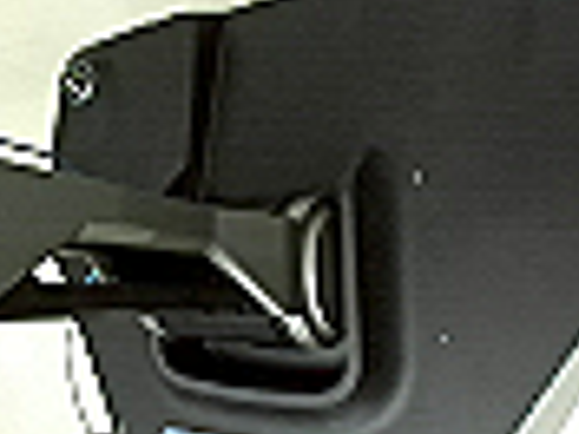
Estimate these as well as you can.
### I want to know how far the spot at column 398, row 378 is from the spot at column 457, row 213. Measure in inches.
5.4 inches

### I want to know how far the spot at column 555, row 16 is from the spot at column 200, row 36. Measure in inches.
14.0 inches

### I want to know how far the spot at column 575, row 121 is from the spot at column 332, row 299. Measure in inches.
8.7 inches

### What's the depth to the spot at column 200, row 36 (inches)?
25.8 inches

### For this image, determine the depth of the spot at column 3, row 259. Measure in inches.
9.6 inches

### Estimate the camera's range to the spot at column 457, row 213. Measure in inches.
18.9 inches

